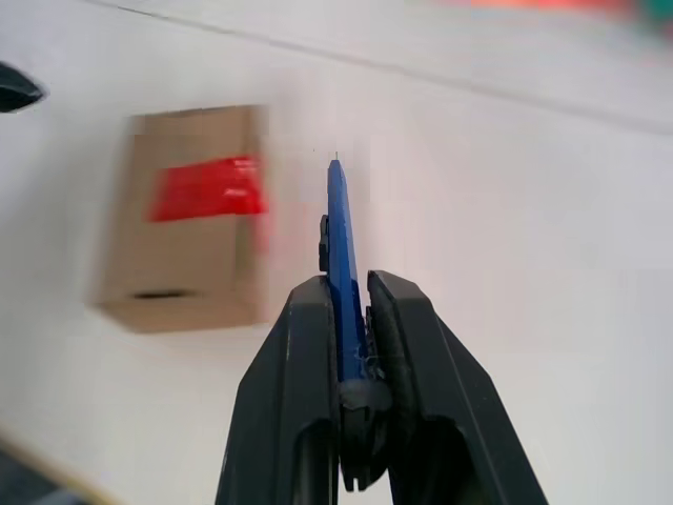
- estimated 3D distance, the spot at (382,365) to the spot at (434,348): 1 cm
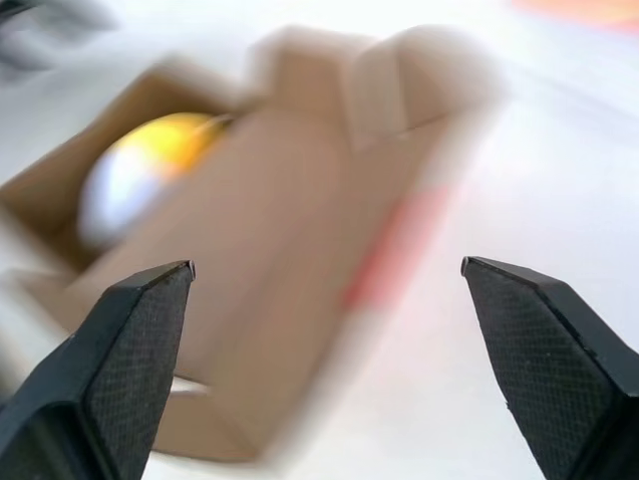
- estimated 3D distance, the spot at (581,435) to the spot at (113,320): 8 cm
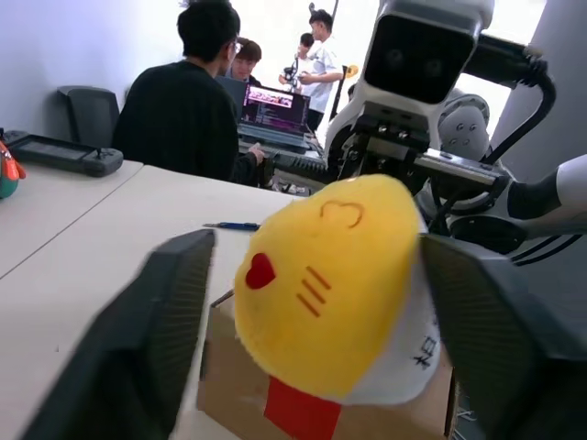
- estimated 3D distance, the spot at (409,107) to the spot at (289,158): 8 cm
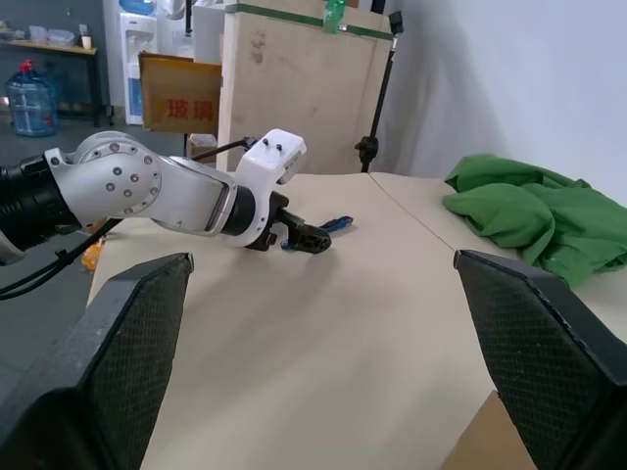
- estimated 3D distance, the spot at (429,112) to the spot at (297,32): 48 cm
